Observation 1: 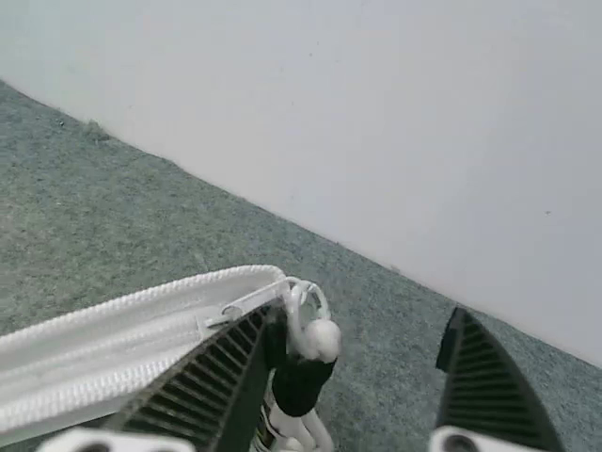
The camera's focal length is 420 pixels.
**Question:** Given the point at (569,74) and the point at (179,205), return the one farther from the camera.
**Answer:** The point at (179,205) is the farther one.

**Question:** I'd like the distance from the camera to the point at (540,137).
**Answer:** Its depth is about 34.6 centimeters.

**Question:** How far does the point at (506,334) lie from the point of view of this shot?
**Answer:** The point at (506,334) sits about 41.4 centimeters away.

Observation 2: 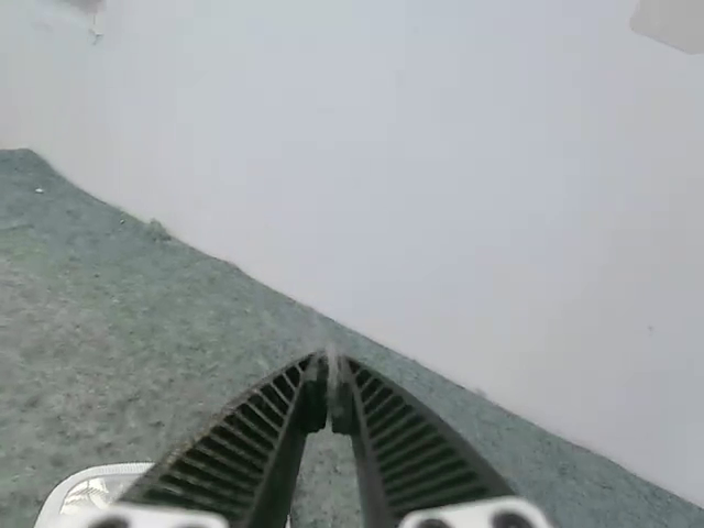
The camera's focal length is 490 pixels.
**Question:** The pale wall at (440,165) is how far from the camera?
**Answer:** Close to 43.0 centimeters.

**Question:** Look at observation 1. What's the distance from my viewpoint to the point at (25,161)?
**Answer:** I'd say 42.4 centimeters.

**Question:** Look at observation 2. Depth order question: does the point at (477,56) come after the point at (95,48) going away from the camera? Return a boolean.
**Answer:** False

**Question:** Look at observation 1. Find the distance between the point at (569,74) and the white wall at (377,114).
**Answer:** Around 15.1 centimeters, point to point.

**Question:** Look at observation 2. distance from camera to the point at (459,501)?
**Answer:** It's 8.2 centimeters away.

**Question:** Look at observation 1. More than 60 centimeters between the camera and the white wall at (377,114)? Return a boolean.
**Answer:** False

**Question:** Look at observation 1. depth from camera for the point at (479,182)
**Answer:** Somewhere near 38.6 centimeters.

